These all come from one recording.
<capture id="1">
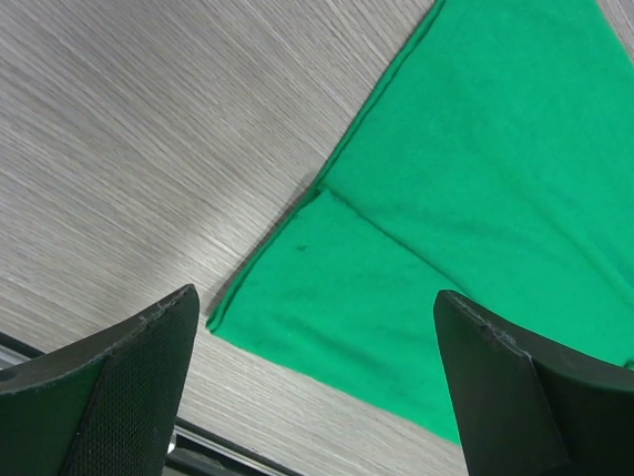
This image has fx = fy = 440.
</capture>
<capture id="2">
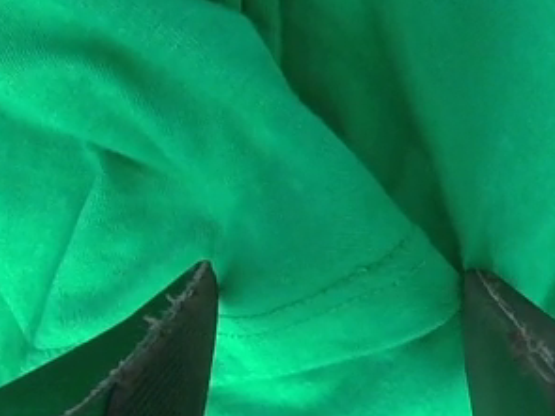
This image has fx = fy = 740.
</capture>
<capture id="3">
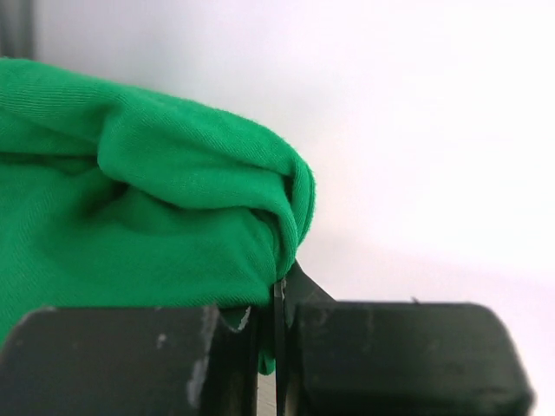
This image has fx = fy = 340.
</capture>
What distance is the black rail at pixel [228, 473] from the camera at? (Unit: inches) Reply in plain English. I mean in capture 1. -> The camera is separated from the black rail at pixel [228, 473] by 13.0 inches.
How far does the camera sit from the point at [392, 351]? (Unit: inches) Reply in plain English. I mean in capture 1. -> Looking through the camera, the point at [392, 351] is about 13.0 inches away.
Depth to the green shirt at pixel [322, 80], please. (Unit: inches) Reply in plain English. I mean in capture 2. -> Relative to the camera, the green shirt at pixel [322, 80] sits at a depth of 5.9 inches.
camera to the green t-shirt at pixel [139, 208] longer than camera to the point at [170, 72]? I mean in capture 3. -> No
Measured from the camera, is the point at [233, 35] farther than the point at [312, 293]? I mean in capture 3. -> Yes
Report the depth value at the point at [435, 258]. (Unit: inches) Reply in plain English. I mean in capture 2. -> The camera depth at the point at [435, 258] is 5.9 inches.
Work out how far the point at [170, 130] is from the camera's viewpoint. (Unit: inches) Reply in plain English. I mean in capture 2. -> The distance between the lens and the point at [170, 130] is 5.7 inches.
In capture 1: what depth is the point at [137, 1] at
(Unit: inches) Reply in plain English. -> The depth of the point at [137, 1] is 8.6 inches.
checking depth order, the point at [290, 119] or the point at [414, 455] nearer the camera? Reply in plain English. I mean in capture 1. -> Of the two, the point at [290, 119] and the point at [414, 455], the one nearest the camera is the point at [290, 119].
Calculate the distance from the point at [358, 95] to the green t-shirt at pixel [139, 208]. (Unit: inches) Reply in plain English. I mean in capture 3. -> The point at [358, 95] and the green t-shirt at pixel [139, 208] sit about 8.2 inches from each other.
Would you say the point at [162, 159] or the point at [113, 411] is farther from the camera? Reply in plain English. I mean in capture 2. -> Checking the point at [162, 159] against the point at [113, 411], the farther from the camera turns out to be the point at [162, 159].
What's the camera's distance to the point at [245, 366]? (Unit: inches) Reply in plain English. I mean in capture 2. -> The camera's distance to the point at [245, 366] comes out to 6.7 inches.
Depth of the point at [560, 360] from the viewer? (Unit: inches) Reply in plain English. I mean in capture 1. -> The estimated depth of the point at [560, 360] from the camera is 3.2 inches.
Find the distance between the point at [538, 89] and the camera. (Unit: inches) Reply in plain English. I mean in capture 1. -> The photo places the point at [538, 89] at a depth of 11.4 inches.
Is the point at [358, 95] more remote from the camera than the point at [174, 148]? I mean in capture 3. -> Yes
